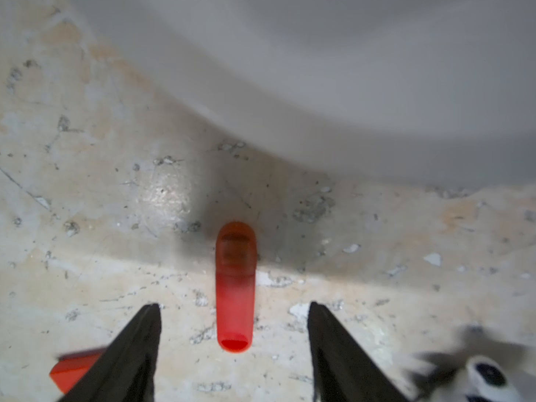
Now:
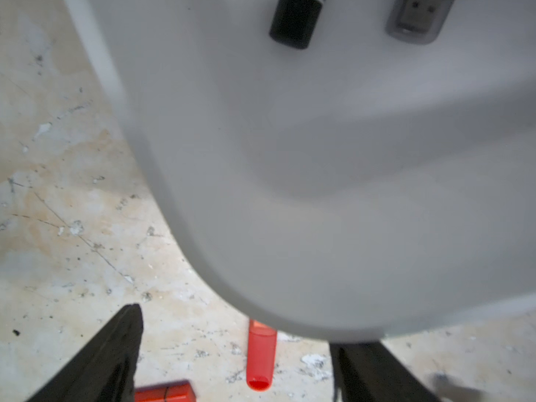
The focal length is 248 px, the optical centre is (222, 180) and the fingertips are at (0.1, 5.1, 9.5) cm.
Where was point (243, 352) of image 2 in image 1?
[211, 303]
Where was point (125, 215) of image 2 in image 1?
[21, 97]
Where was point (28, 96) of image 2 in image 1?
out of view
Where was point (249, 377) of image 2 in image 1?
[220, 335]
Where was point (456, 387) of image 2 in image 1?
[493, 341]
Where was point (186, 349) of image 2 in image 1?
[135, 300]
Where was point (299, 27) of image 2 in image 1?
out of view
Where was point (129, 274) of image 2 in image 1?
[43, 195]
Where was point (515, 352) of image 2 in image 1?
out of view
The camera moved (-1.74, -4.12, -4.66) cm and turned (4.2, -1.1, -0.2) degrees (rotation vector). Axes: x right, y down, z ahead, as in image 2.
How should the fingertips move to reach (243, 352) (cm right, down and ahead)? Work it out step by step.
Match in image 1: (211, 303)
Lens distortion: small
Corrected for the turn = (211, 303) rotated by (-4.2, 1.1, 0.2) degrees = (215, 326)
Parallax in x = 215 - 243 = -28 px
Pixels from centre = 215 - 222 = -7 px
Depth = (focal length * move right - pixels from centre * move ahead) / parallax = (248 * (-1.74) - (-7) * (-4.66)) / (-28) = (-431.52 - 32.62) / (-28) = -464.14 / (-28) = 16.6 cm
Right of the camera ≈ 1.4 cm
Down from the camera ≈ 10.8 cm
Offset = (right, down, depth) - fingertips = (1.4, 10.8, 16.6) - (0.1, 5.1, 9.5) = (1.3, 5.7, 7.1) cm
Between the fingers? no
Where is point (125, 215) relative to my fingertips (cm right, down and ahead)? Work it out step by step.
Match in image 1: (21, 97)
Lens distortion: small
Corrected for the turn = (21, 97) rotated by (-4.2, 1.1, 0.2) degrees = (33, 117)
Parallax in y = 117 - 215 = -98 px
Pixels from centre = 117 - 180 = -63 px
Depth = (focal length * move down - pixels from centre * move ahead) / parallax = (248 * (-4.12) - (-63) * (-4.66)) / (-98) = (-1021.76 - 293.58) / (-98) = -1315.34 / (-98) = 13.4 cm
Right of the camera = (x - centre x) * depth / focal length = (125 - 222) * 13.4 / 248 = -5.2 cm
Down from the camera = (y - centre y) * depth / focal length = (215 - 180) * 13.4 / 248 = 1.9 cm
Offset = (right, down, depth) - fingertips = (-5.2, 1.9, 13.4) - (0.1, 5.1, 9.5) = (-5.3, -3.2, 3.9) cm
Between the fingers? no
